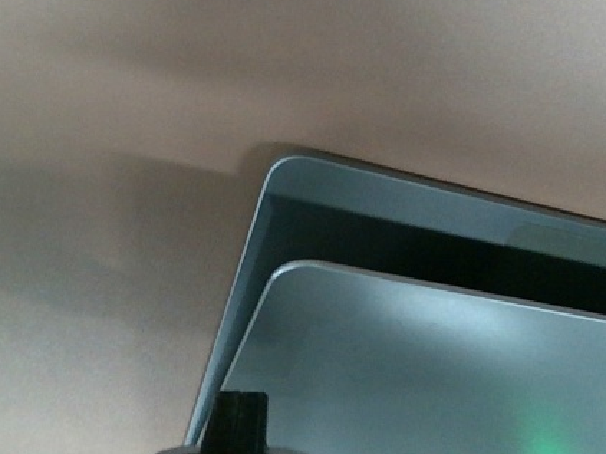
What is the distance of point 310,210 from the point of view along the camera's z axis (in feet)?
0.59

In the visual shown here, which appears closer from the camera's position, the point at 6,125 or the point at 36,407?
the point at 6,125

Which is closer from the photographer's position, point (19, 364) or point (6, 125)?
point (6, 125)

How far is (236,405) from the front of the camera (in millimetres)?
150

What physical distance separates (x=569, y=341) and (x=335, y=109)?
4.57 inches

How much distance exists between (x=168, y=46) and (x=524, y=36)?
0.10m

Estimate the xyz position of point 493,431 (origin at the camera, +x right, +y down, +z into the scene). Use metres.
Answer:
(0.076, 0.082, 0.227)

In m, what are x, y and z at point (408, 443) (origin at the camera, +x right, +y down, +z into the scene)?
(0.042, 0.087, 0.227)

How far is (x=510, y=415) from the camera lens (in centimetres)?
22.2

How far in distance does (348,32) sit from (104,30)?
0.218ft

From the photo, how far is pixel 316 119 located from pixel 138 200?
6.2 cm

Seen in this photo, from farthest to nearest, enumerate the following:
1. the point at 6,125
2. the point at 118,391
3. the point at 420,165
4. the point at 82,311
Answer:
the point at 118,391 → the point at 82,311 → the point at 420,165 → the point at 6,125

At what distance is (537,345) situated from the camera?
199 millimetres

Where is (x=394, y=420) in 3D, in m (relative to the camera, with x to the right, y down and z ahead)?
(0.035, 0.075, 0.218)

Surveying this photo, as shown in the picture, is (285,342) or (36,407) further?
(36,407)

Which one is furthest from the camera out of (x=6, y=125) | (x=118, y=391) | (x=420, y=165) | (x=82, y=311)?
(x=118, y=391)

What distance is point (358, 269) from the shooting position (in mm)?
178

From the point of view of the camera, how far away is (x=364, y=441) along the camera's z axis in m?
0.23

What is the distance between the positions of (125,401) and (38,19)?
0.15 meters

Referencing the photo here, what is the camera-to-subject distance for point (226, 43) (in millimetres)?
152

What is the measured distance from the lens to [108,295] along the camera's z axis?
0.20m

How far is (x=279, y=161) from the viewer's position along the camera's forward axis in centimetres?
16.9

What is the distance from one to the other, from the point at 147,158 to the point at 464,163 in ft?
0.33
